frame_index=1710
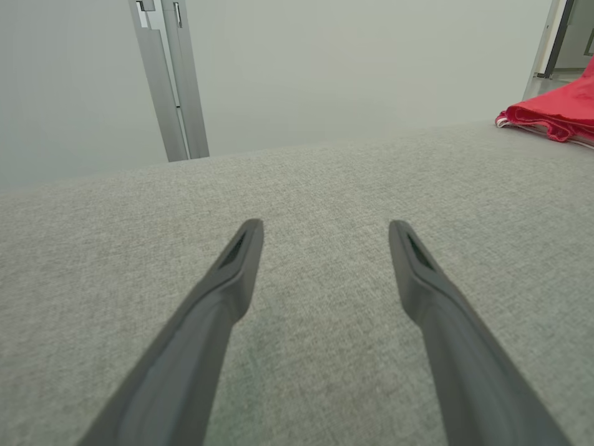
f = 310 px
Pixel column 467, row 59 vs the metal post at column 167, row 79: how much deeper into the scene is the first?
Pixel column 467, row 59 is 23.2 cm farther back.
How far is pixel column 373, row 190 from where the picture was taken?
Its depth is about 20.4 cm.
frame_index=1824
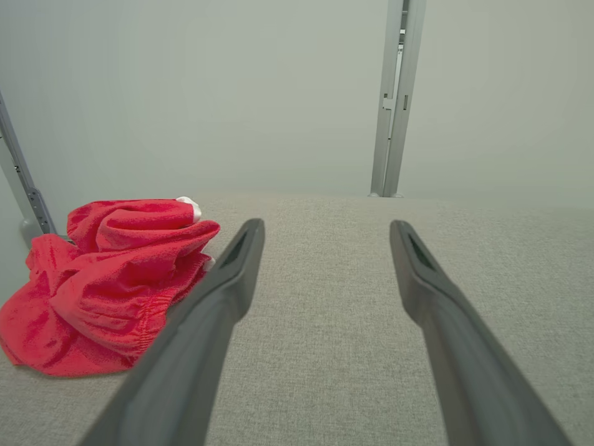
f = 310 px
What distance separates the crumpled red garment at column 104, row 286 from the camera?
Around 22.8 cm.
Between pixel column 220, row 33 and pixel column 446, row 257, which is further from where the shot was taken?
Pixel column 220, row 33, by depth.
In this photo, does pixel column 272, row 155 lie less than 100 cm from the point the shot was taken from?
yep
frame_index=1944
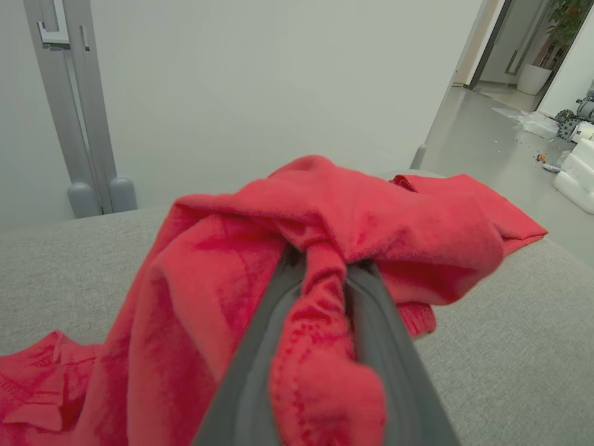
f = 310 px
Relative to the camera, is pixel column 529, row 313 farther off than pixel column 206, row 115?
nope
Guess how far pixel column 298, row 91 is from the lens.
Around 69.5 cm.
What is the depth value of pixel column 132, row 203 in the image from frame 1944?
Roughly 65.5 cm.
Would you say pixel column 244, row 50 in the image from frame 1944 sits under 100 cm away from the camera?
yep
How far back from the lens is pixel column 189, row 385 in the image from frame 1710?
5.8 cm or so.
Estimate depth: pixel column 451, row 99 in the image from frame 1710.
Around 79.4 cm.
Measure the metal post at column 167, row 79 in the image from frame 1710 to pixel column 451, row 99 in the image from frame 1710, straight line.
Straight line: 70.8 cm.
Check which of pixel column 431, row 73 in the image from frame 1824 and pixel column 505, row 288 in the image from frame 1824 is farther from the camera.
I'd go with pixel column 431, row 73 in the image from frame 1824.
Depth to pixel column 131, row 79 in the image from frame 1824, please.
I'd estimate 75.8 cm.
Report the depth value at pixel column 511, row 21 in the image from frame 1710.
Around 73.8 cm.
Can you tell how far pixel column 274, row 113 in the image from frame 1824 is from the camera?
Depth: 76.5 cm.
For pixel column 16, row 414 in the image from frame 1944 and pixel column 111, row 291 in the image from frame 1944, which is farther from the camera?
Pixel column 111, row 291 in the image from frame 1944 is farther.
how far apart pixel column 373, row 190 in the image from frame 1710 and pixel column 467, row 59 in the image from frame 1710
Roughly 78.2 cm in a straight line.
